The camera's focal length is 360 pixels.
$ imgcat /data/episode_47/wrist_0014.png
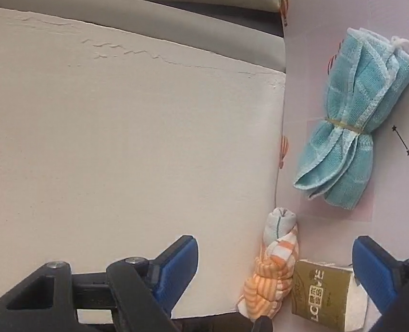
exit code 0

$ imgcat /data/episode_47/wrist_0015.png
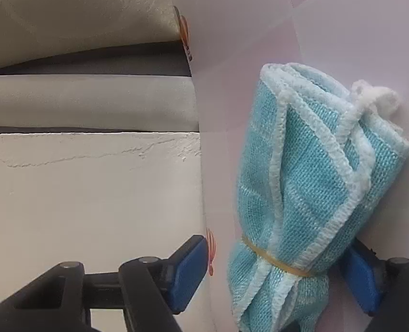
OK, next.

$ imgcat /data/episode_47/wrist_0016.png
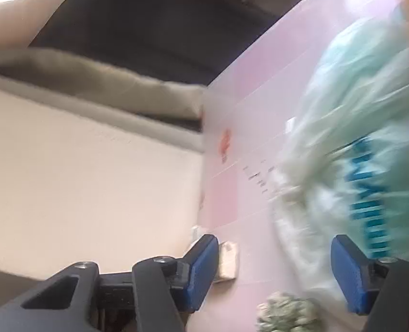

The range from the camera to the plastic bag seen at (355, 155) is 24 cm.
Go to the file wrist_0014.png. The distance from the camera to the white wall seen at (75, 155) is 31 cm.
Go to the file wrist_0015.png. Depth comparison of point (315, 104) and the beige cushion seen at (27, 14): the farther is the beige cushion seen at (27, 14).
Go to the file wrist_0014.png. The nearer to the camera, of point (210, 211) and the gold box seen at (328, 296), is the gold box seen at (328, 296).
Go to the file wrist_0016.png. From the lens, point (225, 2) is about 96 cm away.
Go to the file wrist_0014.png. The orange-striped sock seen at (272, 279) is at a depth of 35 cm.
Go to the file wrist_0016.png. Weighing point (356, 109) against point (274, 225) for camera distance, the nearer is point (356, 109).
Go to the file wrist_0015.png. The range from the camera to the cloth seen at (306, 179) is 11 cm.
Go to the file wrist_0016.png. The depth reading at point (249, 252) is 50 cm.
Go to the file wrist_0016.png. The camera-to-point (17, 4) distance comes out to 53 cm.
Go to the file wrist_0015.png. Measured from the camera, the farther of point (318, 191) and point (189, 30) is point (189, 30).
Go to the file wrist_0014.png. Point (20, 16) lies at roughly 28 cm from the camera.
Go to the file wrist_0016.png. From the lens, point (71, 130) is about 61 cm away.
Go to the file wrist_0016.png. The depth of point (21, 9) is 55 cm.
